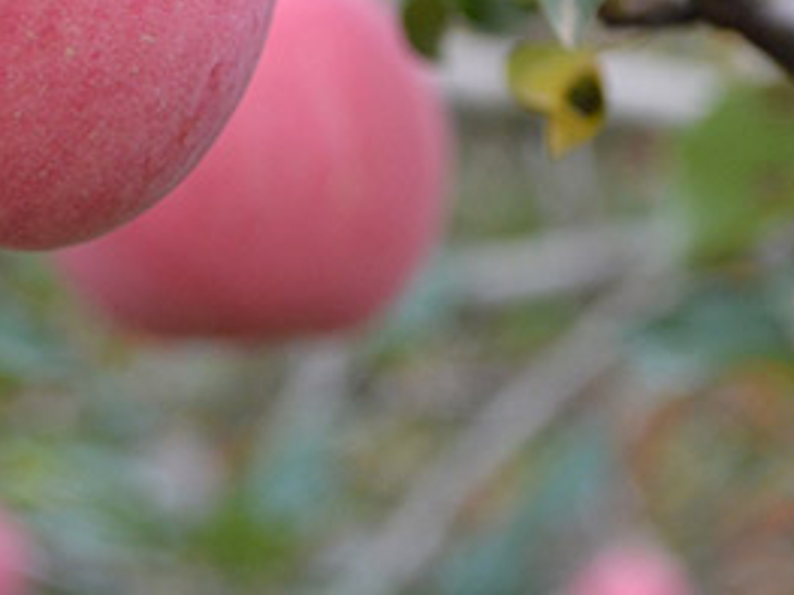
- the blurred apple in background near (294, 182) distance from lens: 49.1 centimeters
